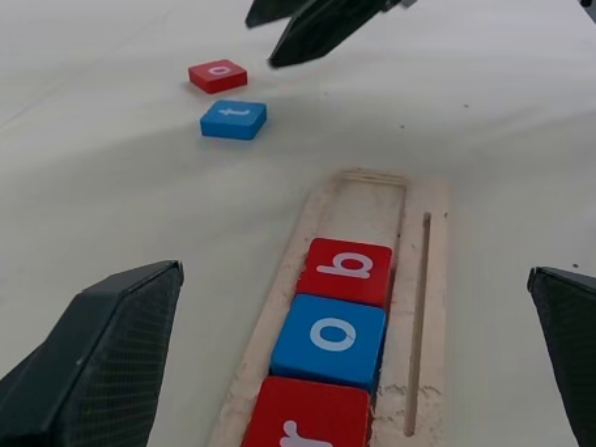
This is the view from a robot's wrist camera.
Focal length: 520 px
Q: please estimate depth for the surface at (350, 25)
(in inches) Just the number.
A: 11.1
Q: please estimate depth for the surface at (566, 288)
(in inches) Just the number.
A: 3.4
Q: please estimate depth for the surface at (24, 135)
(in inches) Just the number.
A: 11.6
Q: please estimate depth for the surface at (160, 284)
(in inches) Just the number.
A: 3.5
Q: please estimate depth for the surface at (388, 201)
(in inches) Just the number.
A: 8.7
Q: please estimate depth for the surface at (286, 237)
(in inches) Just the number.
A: 8.1
